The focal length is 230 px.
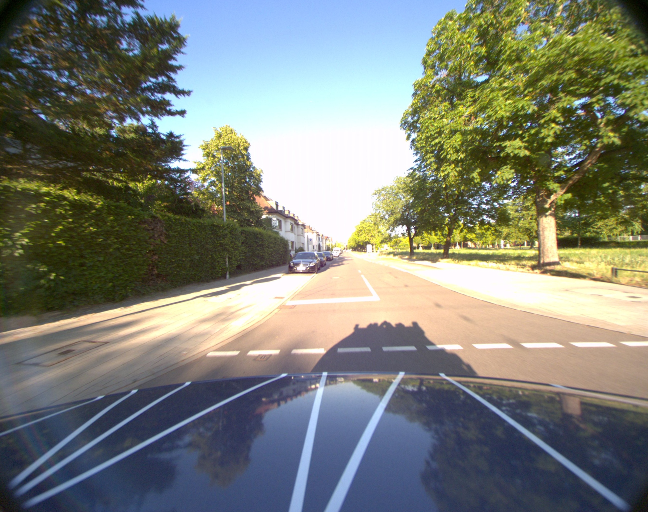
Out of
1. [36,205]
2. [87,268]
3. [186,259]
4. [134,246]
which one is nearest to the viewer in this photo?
[36,205]

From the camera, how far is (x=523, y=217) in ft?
128

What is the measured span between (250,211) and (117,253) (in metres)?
14.7

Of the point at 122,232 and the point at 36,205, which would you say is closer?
the point at 36,205

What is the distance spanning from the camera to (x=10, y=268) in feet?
14.5

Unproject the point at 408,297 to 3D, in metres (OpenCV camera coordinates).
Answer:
(2.66, 1.26, 7.28)

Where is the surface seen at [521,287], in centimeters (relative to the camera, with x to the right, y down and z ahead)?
(662, 96, 769)

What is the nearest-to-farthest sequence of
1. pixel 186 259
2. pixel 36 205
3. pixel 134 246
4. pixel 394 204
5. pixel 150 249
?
pixel 36 205 < pixel 134 246 < pixel 150 249 < pixel 186 259 < pixel 394 204

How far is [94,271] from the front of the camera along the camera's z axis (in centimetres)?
571

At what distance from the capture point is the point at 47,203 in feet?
15.5

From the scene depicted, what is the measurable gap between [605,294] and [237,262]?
14.7 metres

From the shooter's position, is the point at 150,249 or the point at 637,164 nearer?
the point at 150,249

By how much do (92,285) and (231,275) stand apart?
281 inches

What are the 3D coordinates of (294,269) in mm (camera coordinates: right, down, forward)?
(-1980, 717, 14771)

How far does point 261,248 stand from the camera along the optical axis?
16533mm

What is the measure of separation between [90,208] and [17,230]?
1333mm

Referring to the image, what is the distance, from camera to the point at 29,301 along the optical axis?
4.70 meters

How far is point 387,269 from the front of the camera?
1624cm

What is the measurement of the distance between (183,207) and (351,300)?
1053 centimetres

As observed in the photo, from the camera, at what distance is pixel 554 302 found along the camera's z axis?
5705 millimetres

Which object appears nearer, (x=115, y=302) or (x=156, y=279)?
(x=115, y=302)

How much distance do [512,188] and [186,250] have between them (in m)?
17.1

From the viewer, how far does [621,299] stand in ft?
18.3
